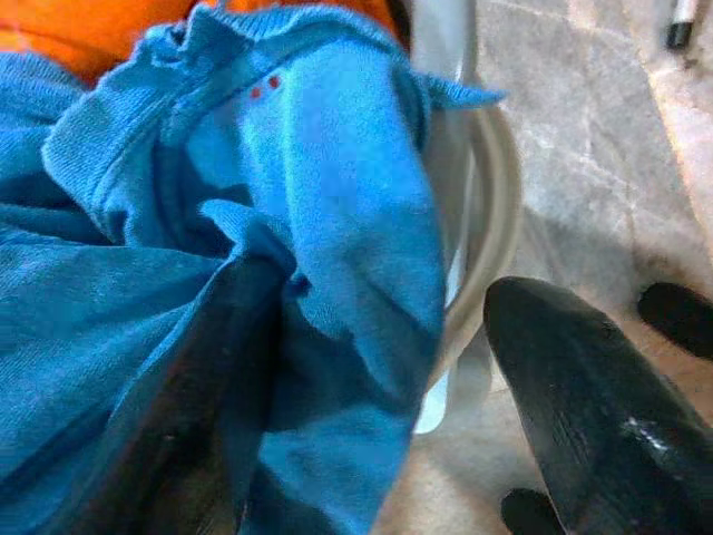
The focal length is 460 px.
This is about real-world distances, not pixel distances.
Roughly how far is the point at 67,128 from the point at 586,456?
0.117m

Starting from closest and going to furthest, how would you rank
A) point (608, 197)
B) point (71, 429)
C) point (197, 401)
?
point (197, 401), point (71, 429), point (608, 197)

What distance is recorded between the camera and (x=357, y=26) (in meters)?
0.082

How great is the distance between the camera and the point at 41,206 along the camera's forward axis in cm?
10.8

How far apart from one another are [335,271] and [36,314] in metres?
0.057

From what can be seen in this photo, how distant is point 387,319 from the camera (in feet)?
0.273

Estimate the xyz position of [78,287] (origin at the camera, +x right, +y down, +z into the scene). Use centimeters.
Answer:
(-5.5, 0.4, 8.8)

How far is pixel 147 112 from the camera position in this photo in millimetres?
99

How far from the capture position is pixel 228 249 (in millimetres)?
111

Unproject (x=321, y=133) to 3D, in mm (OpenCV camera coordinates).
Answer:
(-7, -25, 84)

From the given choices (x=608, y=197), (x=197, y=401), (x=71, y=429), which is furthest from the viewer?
(x=608, y=197)

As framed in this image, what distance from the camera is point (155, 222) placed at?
10.6 cm

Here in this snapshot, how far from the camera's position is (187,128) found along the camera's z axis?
0.336 feet

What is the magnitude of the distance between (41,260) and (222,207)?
37 millimetres

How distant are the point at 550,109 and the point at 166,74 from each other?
669 mm

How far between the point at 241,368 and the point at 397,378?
0.101 ft

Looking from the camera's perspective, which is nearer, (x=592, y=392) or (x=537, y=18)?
(x=592, y=392)

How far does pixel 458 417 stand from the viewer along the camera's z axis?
64.1 cm

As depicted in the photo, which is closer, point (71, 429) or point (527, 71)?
point (71, 429)

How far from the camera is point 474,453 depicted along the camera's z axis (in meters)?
0.630

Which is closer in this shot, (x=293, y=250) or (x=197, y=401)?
(x=197, y=401)

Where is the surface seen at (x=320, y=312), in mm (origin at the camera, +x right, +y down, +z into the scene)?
(-7, 9, 84)

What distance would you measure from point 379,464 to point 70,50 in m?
0.122
